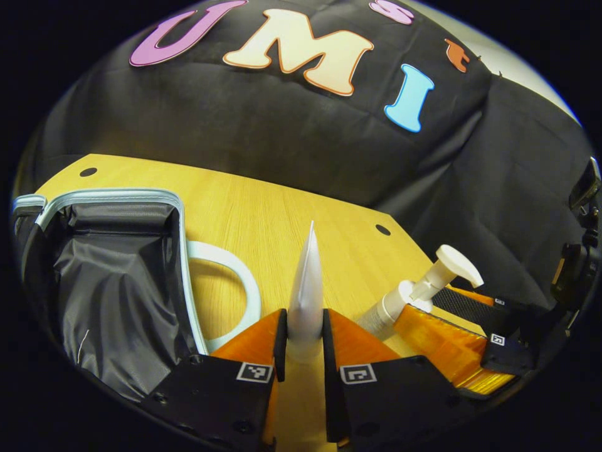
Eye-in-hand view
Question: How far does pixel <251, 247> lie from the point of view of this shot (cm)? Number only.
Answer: 31.1

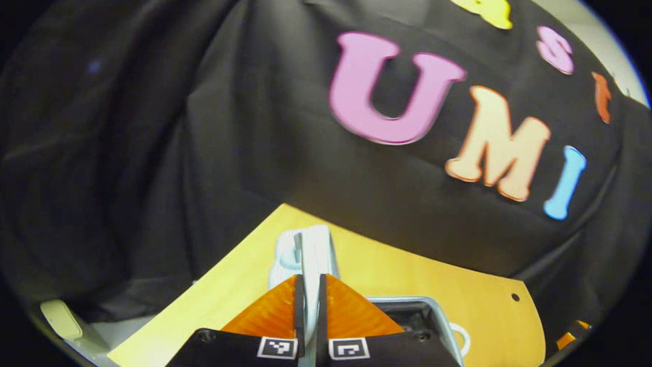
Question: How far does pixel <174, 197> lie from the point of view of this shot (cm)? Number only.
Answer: 69.0

